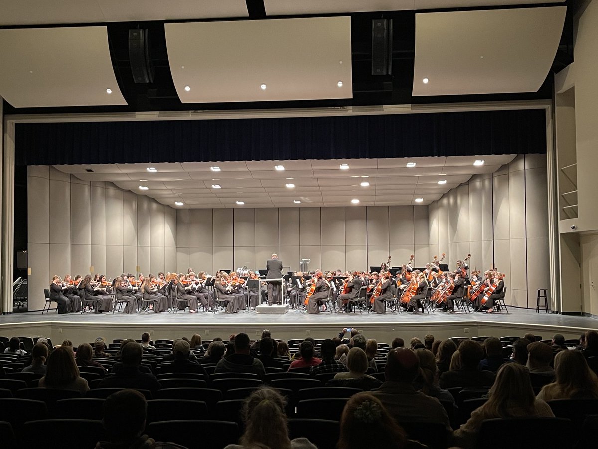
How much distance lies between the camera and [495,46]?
1231 cm

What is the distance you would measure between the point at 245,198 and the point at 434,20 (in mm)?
13680

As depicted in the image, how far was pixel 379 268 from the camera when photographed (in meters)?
23.1

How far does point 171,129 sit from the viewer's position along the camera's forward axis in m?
15.1

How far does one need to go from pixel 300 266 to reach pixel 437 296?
352 inches

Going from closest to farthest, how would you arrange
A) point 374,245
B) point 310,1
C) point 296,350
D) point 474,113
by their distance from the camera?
point 296,350 → point 310,1 → point 474,113 → point 374,245

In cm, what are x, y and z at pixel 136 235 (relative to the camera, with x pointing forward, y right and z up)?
(2275, -664, -46)

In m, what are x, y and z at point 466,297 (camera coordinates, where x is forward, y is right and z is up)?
(14.87, 4.48, -1.94)

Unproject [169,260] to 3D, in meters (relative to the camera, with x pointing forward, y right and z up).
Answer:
(26.45, -6.15, -1.69)

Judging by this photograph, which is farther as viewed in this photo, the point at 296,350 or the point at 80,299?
the point at 80,299

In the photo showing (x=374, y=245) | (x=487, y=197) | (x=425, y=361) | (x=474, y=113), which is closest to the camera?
(x=425, y=361)

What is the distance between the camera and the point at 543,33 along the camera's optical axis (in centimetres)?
1199

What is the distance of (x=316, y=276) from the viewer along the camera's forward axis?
1558cm

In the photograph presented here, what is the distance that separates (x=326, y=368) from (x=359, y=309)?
10901mm

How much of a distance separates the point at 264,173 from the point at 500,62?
26.7 ft

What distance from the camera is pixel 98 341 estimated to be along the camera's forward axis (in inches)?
293

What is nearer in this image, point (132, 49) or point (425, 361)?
point (425, 361)

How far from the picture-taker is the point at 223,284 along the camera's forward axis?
1584cm

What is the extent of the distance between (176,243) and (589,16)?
20618 millimetres

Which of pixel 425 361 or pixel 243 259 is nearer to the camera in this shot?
pixel 425 361

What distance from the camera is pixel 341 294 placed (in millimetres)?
16062

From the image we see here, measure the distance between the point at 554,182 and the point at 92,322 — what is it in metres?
11.8

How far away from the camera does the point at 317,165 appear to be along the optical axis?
54.7ft
